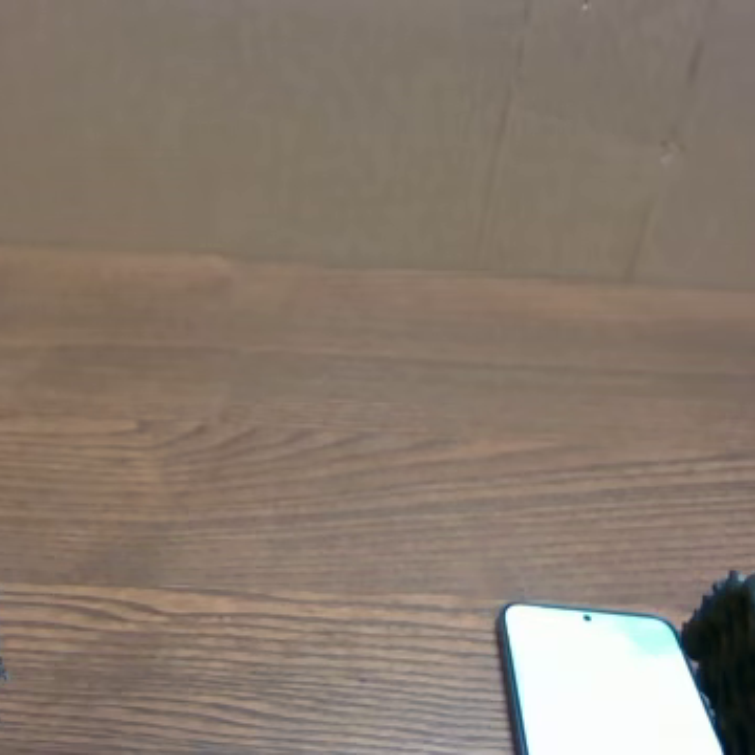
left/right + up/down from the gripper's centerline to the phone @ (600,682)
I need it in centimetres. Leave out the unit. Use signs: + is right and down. 11.0, 15.4
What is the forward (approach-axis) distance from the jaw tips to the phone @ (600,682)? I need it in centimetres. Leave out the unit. 11.7
